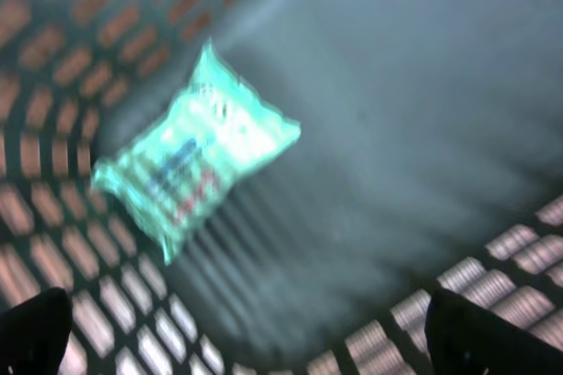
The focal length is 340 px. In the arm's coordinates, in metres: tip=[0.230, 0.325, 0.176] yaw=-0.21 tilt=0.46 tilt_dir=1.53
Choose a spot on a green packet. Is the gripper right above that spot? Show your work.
Green packet: at (221, 134)
Spot straight below the gripper: (259, 233)
Offset right in the image ≈ -0.025 m
Offset up in the image ≈ 0.069 m
Image right, in the arm's axes = (cos(yaw), sin(yaw)) = (cos(-0.21), sin(-0.21)) = (0.978, -0.208)
Image up, in the arm's axes = (-sin(yaw), cos(yaw)) = (0.208, 0.978)
Move = offset right × image right + offset up × image up = -0.025 × (0.978, -0.208) + 0.069 × (0.208, 0.978) = (-0.010, 0.073) m
Goal = tip + move = (0.230, 0.325) + (-0.010, 0.073) = (0.220, 0.398) m
Distance to move = √((-0.010)² + 0.073²) = 0.074 m
Lined up (within 0.02 m)? 0.074 ≥ 0.02, so no
